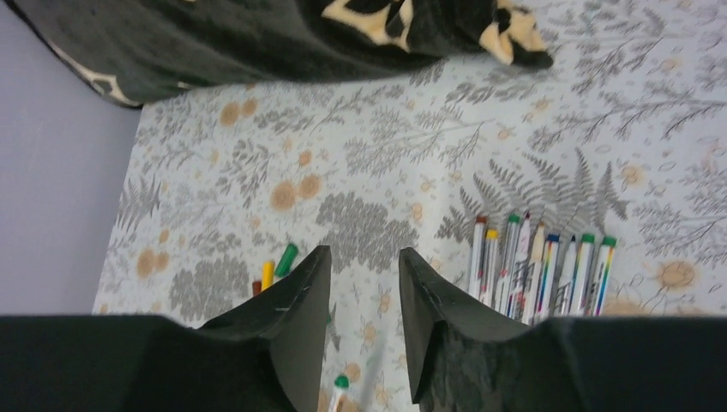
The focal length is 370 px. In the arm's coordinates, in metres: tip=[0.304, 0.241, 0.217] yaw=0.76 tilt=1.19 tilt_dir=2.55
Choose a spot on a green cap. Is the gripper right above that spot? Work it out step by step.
Green cap: at (341, 381)
Spot straight below the gripper: (482, 285)
Offset right in the image ≈ -0.146 m
Offset up in the image ≈ -0.091 m
Image right, in the arm's axes = (cos(yaw), sin(yaw)) = (cos(0.76), sin(0.76)) = (0.725, 0.689)
Image up, in the arm's axes = (-sin(yaw), cos(yaw)) = (-0.689, 0.725)
Move = offset right × image right + offset up × image up = -0.146 × (0.725, 0.689) + (-0.091) × (-0.689, 0.725) = (-0.043, -0.167) m
New position = tip + move = (0.304, 0.241) + (-0.043, -0.167) = (0.261, 0.074) m
Distance to move = √((-0.043)² + (-0.167)²) = 0.172 m
Lined up (within 0.02 m)? 0.172 ≥ 0.02, so no
